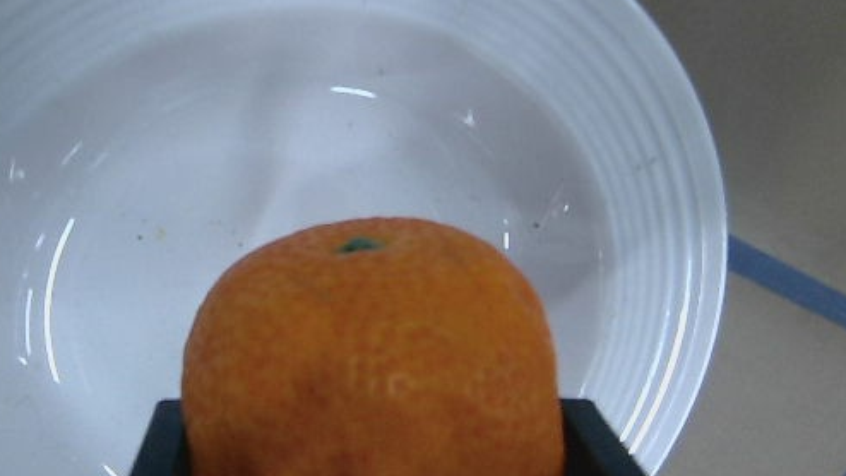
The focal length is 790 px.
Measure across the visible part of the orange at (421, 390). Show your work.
Actual size ≈ 6.6 cm
Opposite edges: (182, 390), (555, 390)
Apparent size = 555 - 182 = 373 px
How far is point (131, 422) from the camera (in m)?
0.212
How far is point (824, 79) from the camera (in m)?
0.233
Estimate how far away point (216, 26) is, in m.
0.167
